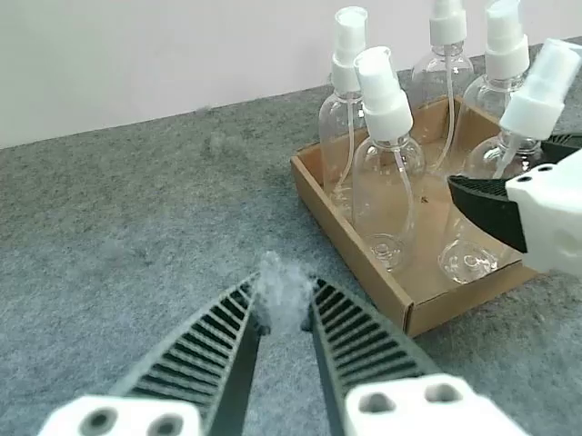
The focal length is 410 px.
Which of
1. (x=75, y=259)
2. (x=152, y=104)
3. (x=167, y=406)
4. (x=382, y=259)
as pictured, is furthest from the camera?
(x=152, y=104)

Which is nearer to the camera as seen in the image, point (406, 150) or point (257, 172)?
point (406, 150)

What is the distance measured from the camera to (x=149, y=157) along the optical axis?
40.4cm

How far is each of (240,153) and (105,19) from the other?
17.3 cm

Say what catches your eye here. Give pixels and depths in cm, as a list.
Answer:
- box (435, 256): 28.4 cm

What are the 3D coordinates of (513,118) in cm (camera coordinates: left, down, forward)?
(-10.5, -4.7, 19.5)

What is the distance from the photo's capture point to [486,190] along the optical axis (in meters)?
0.190

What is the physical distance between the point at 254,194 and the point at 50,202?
0.621 feet

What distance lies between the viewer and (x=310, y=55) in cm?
43.4

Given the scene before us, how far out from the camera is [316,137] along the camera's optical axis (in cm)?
39.5

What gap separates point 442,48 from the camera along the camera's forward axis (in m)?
0.269

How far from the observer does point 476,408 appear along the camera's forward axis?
0.071 metres

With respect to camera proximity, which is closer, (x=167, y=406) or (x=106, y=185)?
(x=167, y=406)

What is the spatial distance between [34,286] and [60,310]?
0.121ft

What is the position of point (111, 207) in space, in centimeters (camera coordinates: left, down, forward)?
(15.7, -0.9, 36.1)

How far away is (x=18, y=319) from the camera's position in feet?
0.960

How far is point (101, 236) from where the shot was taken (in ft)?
1.109

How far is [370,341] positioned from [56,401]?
0.236m
